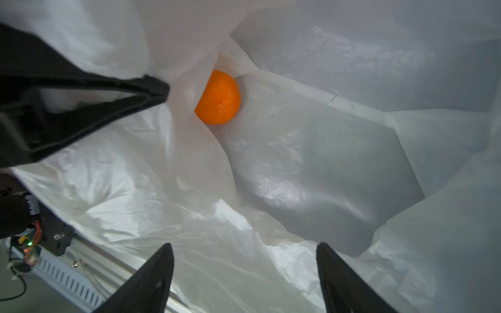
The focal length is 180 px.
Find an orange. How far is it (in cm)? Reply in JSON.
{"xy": [218, 97], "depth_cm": 21.0}
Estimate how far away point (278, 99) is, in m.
0.232
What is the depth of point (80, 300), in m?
0.285
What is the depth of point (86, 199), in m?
0.121
